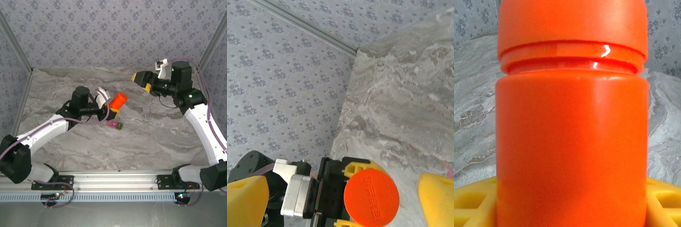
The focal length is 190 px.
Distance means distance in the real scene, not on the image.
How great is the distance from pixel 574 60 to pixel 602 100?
12mm

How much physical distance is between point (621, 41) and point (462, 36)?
2.246 ft

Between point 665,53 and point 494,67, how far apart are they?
21.25 inches

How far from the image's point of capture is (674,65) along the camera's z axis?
624 mm

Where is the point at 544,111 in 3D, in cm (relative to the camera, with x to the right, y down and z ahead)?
(-0.6, 0.0, 4.6)

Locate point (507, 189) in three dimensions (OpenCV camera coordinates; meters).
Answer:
(-0.017, 0.022, 0.052)

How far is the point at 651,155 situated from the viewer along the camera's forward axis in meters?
0.370

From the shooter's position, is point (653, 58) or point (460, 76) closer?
point (460, 76)

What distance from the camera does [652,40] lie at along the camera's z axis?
595mm

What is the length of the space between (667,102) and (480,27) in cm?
65.3

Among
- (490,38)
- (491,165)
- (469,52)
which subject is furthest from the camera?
(490,38)

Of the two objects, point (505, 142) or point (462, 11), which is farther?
point (462, 11)

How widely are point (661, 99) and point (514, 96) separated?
1.707 ft

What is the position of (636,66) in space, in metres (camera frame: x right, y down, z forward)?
(0.021, -0.014, 0.055)

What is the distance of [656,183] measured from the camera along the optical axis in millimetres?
72

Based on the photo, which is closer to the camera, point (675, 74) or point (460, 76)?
point (460, 76)

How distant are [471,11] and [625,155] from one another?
2.356ft

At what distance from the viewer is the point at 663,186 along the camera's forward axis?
2.75 inches

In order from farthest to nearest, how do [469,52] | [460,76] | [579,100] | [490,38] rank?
[490,38]
[469,52]
[460,76]
[579,100]

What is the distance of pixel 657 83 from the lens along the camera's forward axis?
1.784 feet

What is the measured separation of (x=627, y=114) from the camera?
4.9cm

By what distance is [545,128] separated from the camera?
4.6 cm

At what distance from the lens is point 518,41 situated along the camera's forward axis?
0.159 feet
